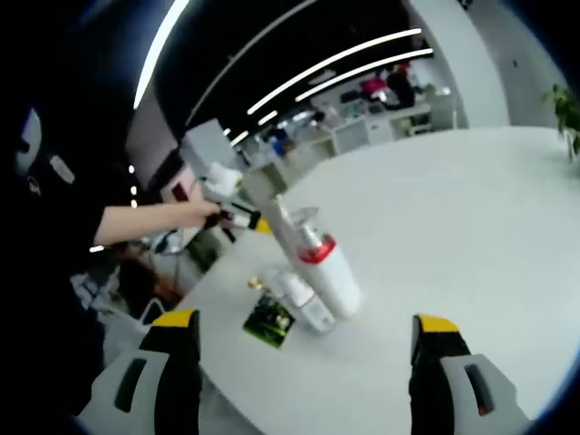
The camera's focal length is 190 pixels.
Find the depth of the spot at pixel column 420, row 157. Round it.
approximately 57 cm
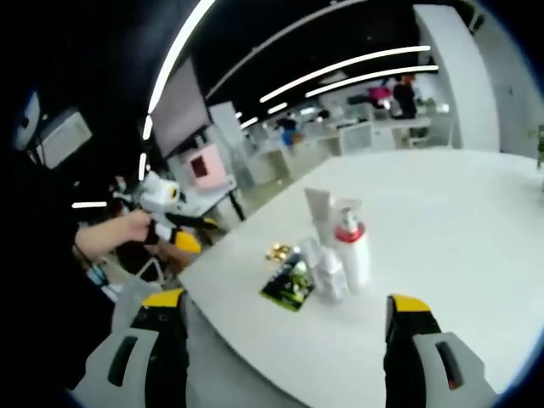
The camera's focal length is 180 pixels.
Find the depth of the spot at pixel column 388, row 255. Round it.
approximately 32 cm
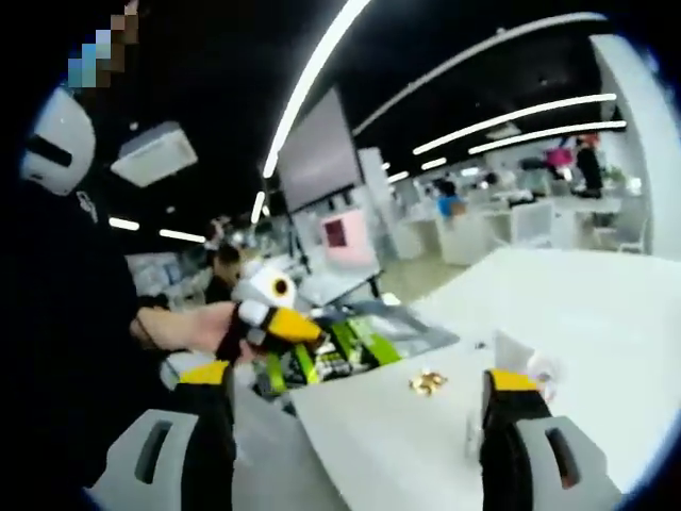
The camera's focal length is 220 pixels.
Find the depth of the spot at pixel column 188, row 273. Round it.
approximately 433 cm
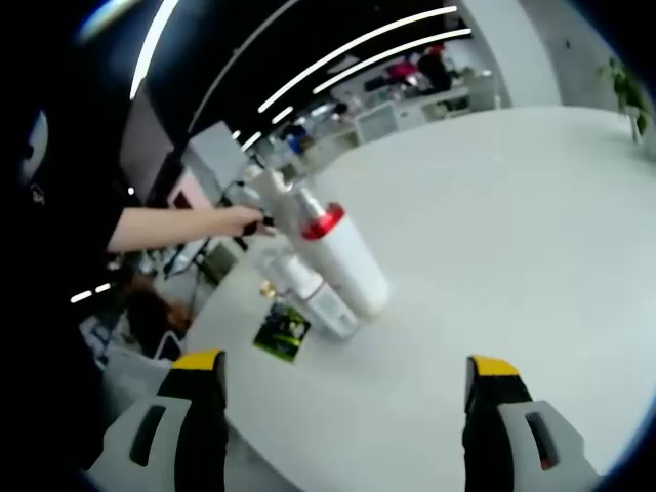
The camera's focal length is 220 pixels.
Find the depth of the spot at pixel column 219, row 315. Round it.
approximately 45 cm
